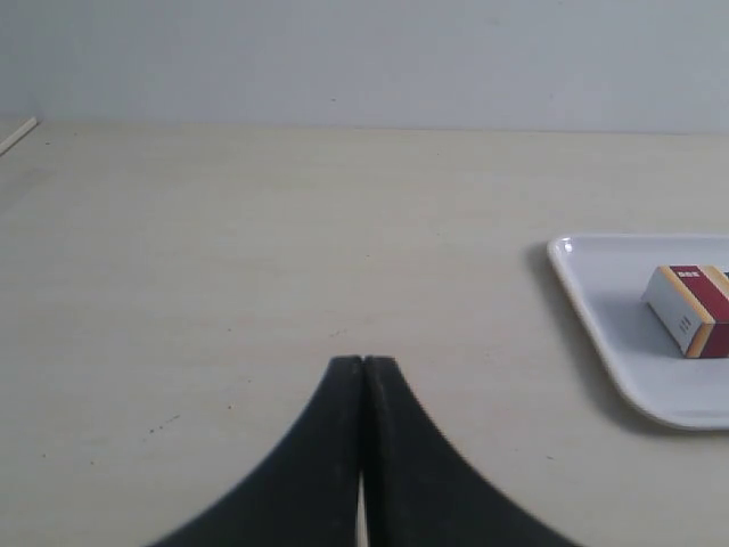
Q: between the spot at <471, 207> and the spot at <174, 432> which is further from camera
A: The spot at <471, 207>
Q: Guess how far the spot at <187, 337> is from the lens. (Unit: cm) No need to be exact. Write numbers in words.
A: Thirty-seven centimetres
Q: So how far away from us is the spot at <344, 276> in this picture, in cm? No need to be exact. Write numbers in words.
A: Forty-three centimetres
